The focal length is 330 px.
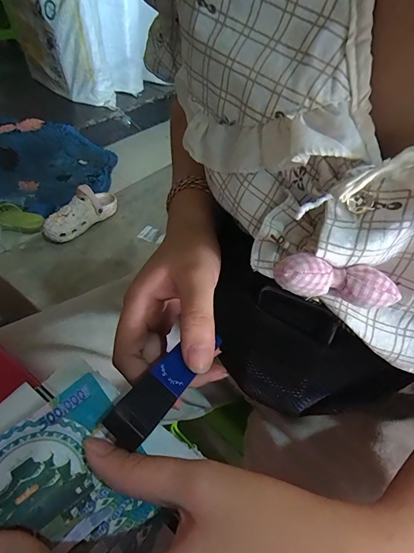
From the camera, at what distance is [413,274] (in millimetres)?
166

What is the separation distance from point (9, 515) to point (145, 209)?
1.074 meters

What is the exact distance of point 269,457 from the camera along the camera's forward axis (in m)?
0.278

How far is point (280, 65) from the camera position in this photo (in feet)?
0.516

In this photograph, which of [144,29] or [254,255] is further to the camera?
[144,29]

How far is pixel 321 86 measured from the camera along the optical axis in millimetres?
150

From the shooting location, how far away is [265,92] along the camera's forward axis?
16.2cm

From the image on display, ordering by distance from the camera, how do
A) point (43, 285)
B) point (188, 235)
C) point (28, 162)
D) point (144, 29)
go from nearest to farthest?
point (188, 235)
point (43, 285)
point (28, 162)
point (144, 29)

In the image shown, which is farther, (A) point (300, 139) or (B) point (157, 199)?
(B) point (157, 199)

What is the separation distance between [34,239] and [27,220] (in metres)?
0.086

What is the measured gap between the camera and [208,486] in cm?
12.3

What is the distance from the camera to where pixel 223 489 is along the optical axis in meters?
0.121

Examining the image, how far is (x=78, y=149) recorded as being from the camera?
1270 mm

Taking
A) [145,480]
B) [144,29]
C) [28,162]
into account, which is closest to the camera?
[145,480]

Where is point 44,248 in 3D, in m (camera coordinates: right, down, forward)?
(-0.483, -0.082, 0.946)

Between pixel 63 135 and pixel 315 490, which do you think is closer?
pixel 315 490

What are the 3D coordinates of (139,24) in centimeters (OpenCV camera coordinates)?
(-28.5, -104.8, 139.8)

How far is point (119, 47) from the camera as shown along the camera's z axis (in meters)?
1.355

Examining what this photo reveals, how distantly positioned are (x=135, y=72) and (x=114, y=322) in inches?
60.70

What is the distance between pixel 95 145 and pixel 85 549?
1.418 m

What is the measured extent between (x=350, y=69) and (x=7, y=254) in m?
1.013

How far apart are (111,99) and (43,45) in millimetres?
301

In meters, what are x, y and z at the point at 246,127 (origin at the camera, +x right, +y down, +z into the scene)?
(0.020, -0.079, 0.178)
